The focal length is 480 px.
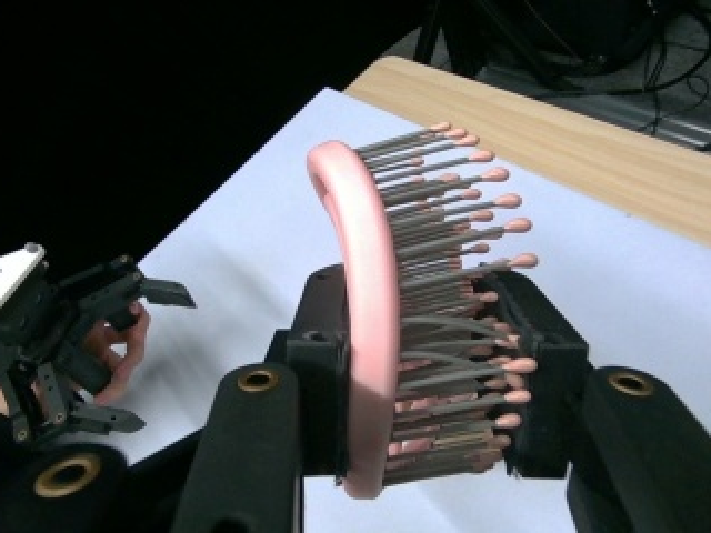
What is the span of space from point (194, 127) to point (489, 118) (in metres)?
0.86

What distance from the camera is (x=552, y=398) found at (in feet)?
0.26

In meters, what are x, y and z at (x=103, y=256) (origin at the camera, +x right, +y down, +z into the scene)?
(-0.596, -0.024, 1.151)

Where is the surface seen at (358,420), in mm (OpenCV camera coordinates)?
(1, 24, 77)

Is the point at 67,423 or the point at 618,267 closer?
the point at 67,423

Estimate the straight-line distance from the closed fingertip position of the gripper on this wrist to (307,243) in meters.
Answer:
0.38

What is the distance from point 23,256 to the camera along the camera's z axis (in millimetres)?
315

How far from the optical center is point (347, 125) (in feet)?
1.85

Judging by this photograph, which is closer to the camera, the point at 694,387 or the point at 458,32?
the point at 694,387

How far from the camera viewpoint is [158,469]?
0.201 feet

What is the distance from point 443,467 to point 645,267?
0.33m

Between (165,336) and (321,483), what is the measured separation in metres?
0.24

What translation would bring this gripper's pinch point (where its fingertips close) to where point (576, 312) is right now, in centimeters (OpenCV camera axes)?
(15.1, 2.7, 23.9)

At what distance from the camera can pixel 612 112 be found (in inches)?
51.14

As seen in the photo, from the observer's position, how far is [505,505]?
12.02 inches

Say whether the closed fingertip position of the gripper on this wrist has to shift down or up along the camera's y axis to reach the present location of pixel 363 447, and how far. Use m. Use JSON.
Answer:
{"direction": "down", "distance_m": 0.023}

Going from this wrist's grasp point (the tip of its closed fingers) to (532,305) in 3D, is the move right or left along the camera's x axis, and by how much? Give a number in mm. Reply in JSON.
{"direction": "right", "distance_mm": 21}

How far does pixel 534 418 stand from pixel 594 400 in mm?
15

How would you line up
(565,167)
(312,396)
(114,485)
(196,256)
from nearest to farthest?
1. (114,485)
2. (312,396)
3. (565,167)
4. (196,256)

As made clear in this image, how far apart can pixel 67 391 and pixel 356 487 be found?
12.65 inches

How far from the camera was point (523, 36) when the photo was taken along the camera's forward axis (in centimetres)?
133.7

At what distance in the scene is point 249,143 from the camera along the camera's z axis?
1.29 m

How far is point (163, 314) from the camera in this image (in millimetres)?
518

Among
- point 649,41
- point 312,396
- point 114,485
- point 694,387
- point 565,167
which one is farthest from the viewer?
point 649,41

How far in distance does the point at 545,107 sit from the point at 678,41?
3.964 ft

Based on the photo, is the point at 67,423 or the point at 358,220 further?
the point at 67,423

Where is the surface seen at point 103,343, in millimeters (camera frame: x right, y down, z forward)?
(-215, 65, 415)
